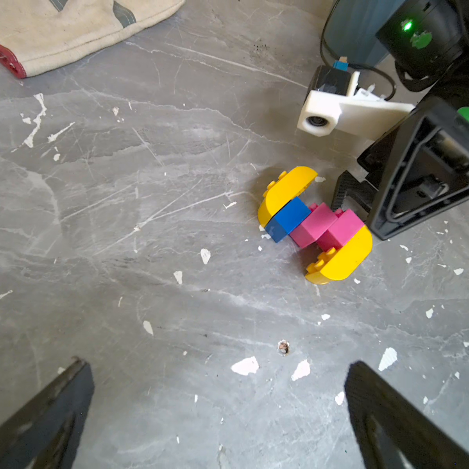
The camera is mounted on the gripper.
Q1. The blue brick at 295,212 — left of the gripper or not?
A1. no

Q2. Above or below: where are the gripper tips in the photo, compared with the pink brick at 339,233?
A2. below

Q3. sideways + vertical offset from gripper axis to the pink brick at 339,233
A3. 11.1 centimetres right; 2.2 centimetres down

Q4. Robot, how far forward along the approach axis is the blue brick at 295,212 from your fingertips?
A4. 15.8 centimetres

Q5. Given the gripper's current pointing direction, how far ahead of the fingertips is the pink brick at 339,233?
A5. 14.4 centimetres

